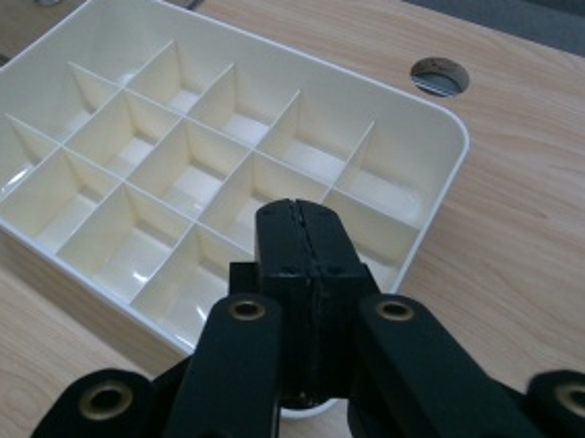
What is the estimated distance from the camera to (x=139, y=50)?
36.9cm

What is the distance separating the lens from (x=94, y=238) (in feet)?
0.904

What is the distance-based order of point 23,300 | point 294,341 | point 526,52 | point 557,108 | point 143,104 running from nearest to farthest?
point 294,341 → point 23,300 → point 143,104 → point 557,108 → point 526,52

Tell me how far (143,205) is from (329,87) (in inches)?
5.86

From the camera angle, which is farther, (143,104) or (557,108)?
(557,108)

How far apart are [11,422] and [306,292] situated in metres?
0.257

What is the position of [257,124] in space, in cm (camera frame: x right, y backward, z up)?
(-2.9, -36.3, 7.7)

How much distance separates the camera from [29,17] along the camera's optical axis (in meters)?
0.430

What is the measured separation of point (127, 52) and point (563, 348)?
382 mm

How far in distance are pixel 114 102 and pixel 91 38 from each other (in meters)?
0.069

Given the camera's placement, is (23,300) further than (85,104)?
No

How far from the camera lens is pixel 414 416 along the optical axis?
0.183 ft

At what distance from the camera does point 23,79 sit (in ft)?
0.994

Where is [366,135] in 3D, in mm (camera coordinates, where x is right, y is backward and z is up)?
(49, -304, 56)

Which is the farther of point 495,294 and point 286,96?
point 286,96

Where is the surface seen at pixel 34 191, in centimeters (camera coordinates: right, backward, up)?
(-17.4, -28.6, 1.9)

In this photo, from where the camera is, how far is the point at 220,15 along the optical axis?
43.8cm

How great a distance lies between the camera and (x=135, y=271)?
296mm

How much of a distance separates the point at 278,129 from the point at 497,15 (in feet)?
3.811

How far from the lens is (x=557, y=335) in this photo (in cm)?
28.6

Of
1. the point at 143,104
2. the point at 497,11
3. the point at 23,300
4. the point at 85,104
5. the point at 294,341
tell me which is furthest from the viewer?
the point at 497,11

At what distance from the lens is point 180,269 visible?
0.275 meters

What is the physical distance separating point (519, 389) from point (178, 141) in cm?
26.5
